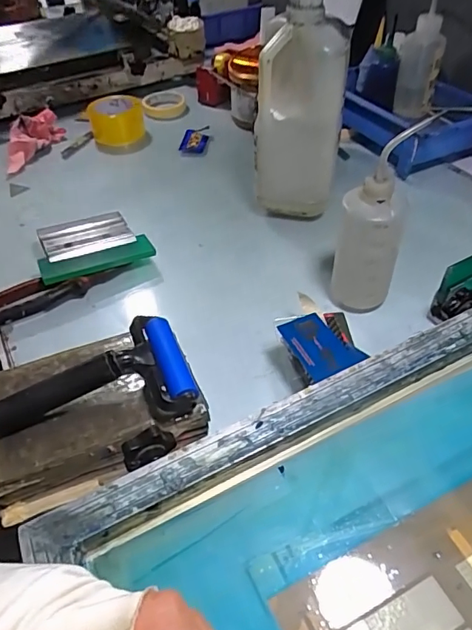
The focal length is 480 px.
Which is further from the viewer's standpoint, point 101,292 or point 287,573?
point 101,292

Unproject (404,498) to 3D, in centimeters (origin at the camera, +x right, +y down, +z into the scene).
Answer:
(12.1, 13.2, 34.5)

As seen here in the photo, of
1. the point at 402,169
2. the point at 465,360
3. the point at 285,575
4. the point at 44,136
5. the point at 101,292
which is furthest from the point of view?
the point at 44,136

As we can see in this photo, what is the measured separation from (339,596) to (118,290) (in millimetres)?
470

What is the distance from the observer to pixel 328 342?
0.515 m

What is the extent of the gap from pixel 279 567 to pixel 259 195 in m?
0.541

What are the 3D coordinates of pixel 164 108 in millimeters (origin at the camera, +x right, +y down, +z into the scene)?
(-158, -453, 1051)

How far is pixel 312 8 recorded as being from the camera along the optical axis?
1.864ft

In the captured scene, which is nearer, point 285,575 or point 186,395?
point 285,575

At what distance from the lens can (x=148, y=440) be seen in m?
0.390

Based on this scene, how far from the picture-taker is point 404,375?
1.303 feet

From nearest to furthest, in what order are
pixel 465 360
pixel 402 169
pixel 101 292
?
pixel 465 360 < pixel 101 292 < pixel 402 169

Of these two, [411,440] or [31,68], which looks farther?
[31,68]

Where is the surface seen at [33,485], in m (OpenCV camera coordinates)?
(-0.180, 0.151, 0.425)

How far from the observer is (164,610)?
163 mm

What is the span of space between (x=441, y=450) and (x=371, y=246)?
0.759 ft

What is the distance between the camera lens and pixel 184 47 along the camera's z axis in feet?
3.468

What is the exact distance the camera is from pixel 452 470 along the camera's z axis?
0.360m

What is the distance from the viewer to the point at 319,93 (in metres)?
0.600

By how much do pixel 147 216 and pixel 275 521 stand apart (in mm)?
564

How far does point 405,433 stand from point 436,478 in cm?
4.0

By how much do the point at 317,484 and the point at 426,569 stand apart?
0.284 feet

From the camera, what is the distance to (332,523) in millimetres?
335
